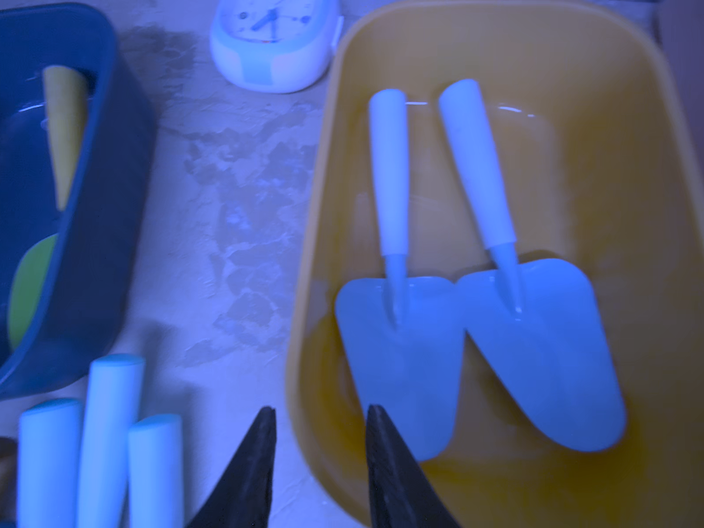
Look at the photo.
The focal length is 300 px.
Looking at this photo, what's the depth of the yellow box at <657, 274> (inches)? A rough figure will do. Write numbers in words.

six inches

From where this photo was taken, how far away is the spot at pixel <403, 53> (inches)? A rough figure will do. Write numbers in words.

eight inches

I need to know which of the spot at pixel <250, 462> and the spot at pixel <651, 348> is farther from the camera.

the spot at pixel <651, 348>

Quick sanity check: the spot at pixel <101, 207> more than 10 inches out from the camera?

no

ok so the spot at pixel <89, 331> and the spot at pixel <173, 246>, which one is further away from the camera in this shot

the spot at pixel <173, 246>

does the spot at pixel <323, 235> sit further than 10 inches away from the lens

no

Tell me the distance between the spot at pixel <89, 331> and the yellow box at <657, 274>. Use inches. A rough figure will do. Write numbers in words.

eleven inches

